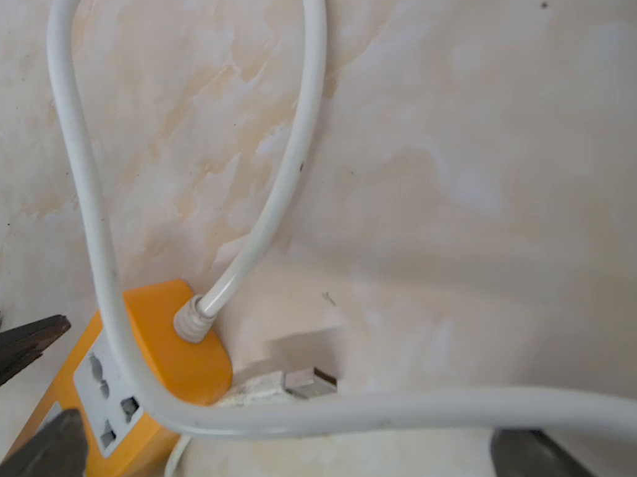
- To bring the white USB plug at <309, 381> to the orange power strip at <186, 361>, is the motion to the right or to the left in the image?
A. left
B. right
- A. left
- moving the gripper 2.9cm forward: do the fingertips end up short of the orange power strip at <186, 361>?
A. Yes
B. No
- A. Yes
